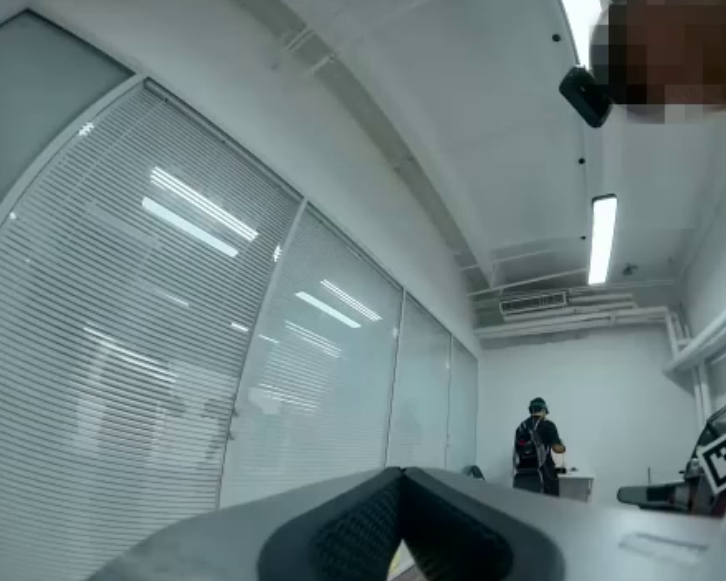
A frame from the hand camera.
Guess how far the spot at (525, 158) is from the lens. 6.5 feet.
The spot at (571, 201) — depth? 6.9 feet.
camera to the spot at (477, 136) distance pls 6.5 feet.
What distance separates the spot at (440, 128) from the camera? 6.6 feet.
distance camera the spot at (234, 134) 4.1 feet.
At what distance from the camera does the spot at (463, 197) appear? 8.2 feet.
